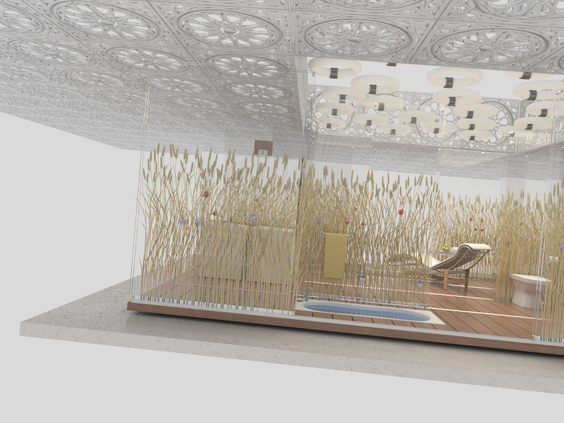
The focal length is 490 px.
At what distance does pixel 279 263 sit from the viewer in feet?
17.0

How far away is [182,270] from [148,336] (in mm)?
878

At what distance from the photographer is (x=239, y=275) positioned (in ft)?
17.1

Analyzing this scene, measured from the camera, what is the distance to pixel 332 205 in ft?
21.0

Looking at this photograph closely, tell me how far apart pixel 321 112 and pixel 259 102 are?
1435mm

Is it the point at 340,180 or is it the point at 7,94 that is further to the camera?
the point at 7,94

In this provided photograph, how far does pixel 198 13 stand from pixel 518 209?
5.65 metres

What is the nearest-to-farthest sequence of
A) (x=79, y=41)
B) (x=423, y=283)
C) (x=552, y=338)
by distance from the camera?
(x=552, y=338) → (x=79, y=41) → (x=423, y=283)

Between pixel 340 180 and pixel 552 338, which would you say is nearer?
pixel 552 338

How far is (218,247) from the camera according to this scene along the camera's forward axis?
17.2 ft

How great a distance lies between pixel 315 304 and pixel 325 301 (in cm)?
14

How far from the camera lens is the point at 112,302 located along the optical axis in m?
5.81

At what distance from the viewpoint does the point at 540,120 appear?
856 centimetres

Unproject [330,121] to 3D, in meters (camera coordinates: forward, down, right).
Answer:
(6.39, -1.17, 0.64)

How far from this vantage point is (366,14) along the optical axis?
4.01 m

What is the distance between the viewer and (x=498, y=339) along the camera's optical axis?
16.7 ft

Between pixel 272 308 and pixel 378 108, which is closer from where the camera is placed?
pixel 272 308

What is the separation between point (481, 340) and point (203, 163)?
137 inches

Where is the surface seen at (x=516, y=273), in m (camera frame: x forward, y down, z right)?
(7.48, 0.95, 3.59)

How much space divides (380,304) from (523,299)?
2400 millimetres

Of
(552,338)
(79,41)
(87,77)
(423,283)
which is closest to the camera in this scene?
(552,338)

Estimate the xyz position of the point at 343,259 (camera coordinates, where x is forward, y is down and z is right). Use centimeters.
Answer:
(631, 62, 79)

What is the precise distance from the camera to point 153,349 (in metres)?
4.60
